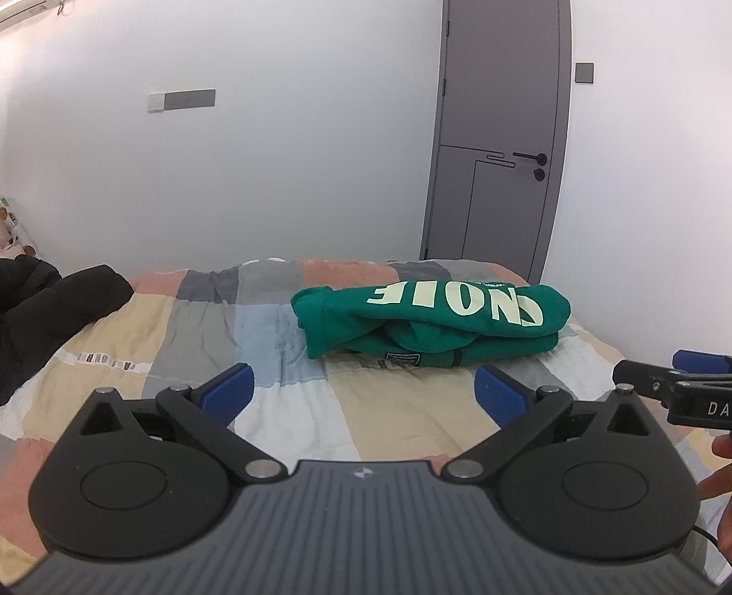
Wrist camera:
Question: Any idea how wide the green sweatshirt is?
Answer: I'd say 15 cm.

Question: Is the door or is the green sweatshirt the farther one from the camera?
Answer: I'd go with the door.

